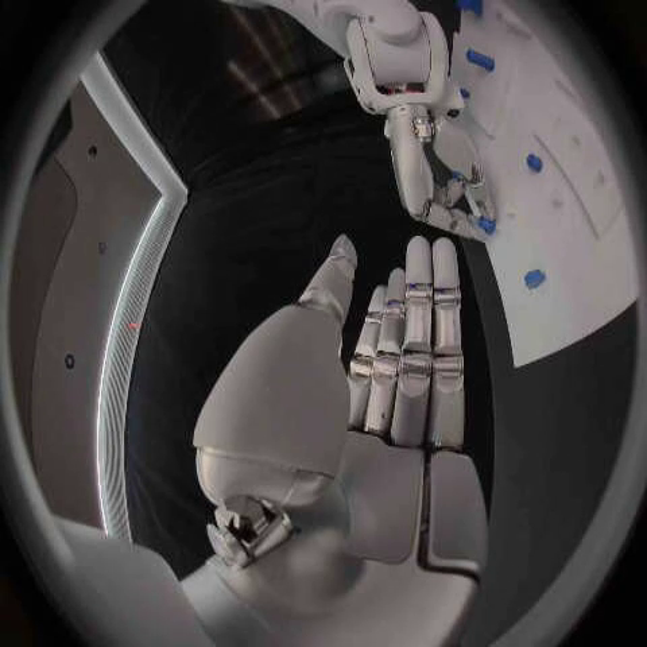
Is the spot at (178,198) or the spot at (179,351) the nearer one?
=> It's the spot at (179,351).
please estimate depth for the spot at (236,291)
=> Close to 77.5 centimeters.
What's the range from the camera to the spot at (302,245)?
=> I'd estimate 78.9 centimeters.
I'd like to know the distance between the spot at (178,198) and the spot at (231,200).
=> That's roughly 64.7 centimeters.
